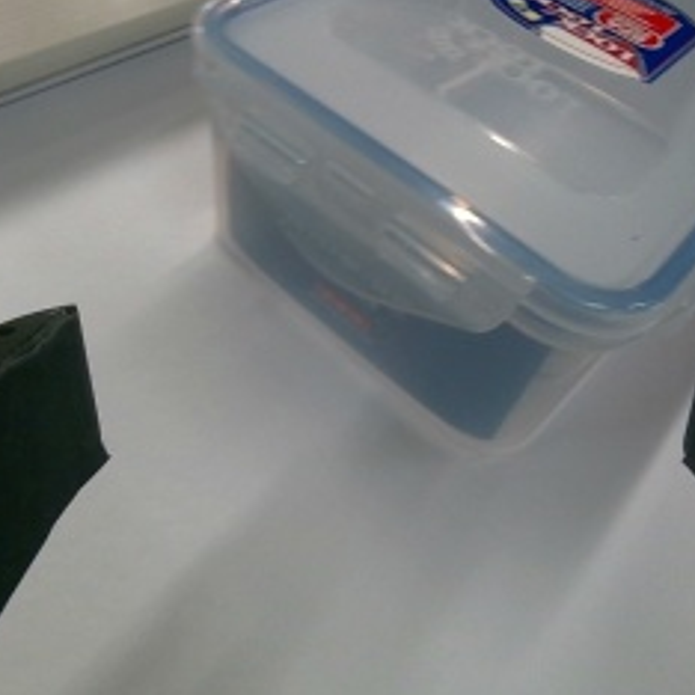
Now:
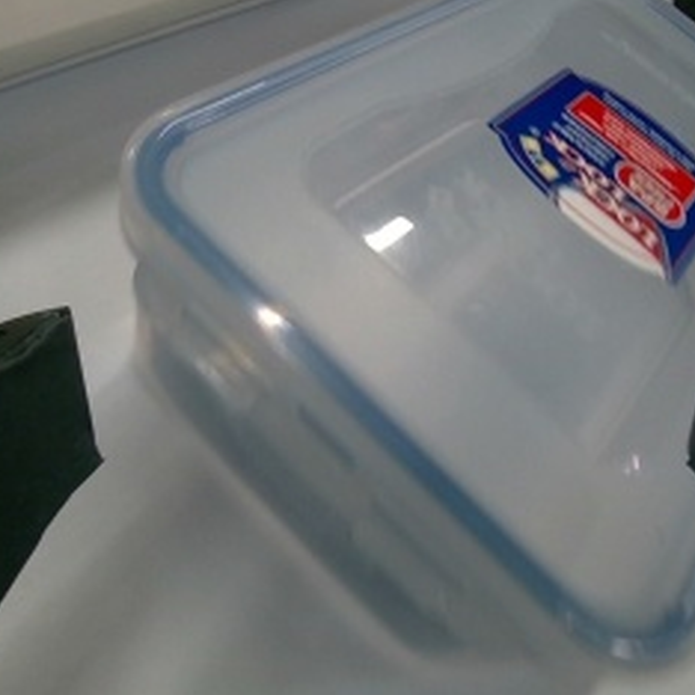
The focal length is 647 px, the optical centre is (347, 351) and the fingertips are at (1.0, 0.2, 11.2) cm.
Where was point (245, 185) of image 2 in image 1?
[287, 34]
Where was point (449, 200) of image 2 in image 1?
[446, 35]
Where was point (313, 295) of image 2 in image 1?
[342, 93]
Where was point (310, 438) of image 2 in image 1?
[340, 189]
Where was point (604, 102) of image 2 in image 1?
out of view
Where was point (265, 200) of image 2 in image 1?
[303, 41]
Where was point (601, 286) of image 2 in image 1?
[581, 83]
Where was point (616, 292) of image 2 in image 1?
[595, 87]
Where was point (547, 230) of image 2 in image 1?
[531, 51]
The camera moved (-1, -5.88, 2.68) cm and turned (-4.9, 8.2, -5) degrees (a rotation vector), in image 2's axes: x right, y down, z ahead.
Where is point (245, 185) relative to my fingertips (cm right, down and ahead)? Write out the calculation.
Same point in image 1: (287, 34)
Lens distortion: small
Corrected for the turn = (287, 34) rotated by (4.9, -8.2, 5) degrees = (219, -54)
Parallax in y = -54 - 185 = -239 px
Pixels from centre = -54 - 351 = -405 px
Depth = (focal length · move down - pixels from centre · move ahead) / parallax = (647 · (-5.88) - (-405) · 2.68) / (-239) = (-3804.36 - (-1085.4)) / (-239) = -2718.96 / (-239) = 11.4 cm
Right of the camera = (x - centre x) · depth / focal length = (245 - 347) · 11.4 / 647 = -1.8 cm
Down from the camera = (y - centre y) · depth / focal length = (185 - 351) · 11.4 / 647 = -2.9 cm
From the fingertips = (right, down, depth) - fingertips = (-1.8, -2.9, 11.4) - (1.0, 0.2, 11.2) = (-2.8, -3.1, 0.2) cm
Between the fingers? no
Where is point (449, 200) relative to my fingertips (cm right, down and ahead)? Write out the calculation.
Same point in image 1: (446, 35)
Lens distortion: small
Corrected for the turn = (446, 35) rotated by (4.9, -8.2, 5) degrees = (385, -25)
Parallax in y = -25 - 200 = -225 px
Pixels from centre = -25 - 351 = -376 px
Depth = (focal length · move down - pixels from centre · move ahead) / parallax = (647 · (-5.88) - (-376) · 2.68) / (-225) = (-3804.36 - (-1007.68)) / (-225) = -2796.68 / (-225) = 12.4 cm
Right of the camera = (x - centre x) · depth / focal length = (449 - 347) · 12.4 / 647 = 2.0 cm
Down from the camera = (y - centre y) · depth / focal length = (200 - 351) · 12.4 / 647 = -2.9 cm
From the fingertips = (right, down, depth) - fingertips = (2.0, -2.9, 12.4) - (1.0, 0.2, 11.2) = (1.0, -3.1, 1.2) cm
Between the fingers? no
